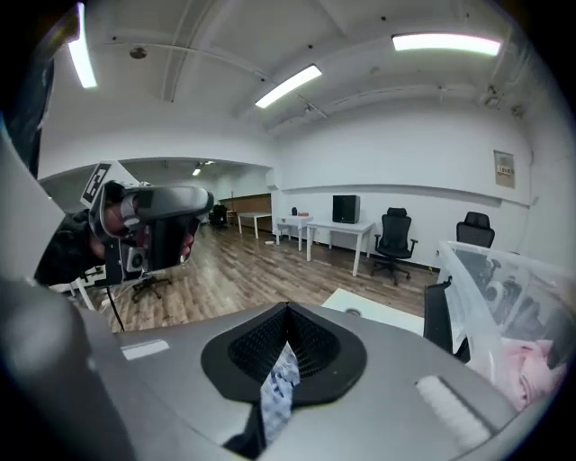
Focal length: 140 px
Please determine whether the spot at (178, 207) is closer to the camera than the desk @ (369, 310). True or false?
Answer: true
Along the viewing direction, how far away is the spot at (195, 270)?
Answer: 2.20 m
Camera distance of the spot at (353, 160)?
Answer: 2.34 m
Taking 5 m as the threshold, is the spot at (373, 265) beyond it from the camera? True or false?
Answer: false
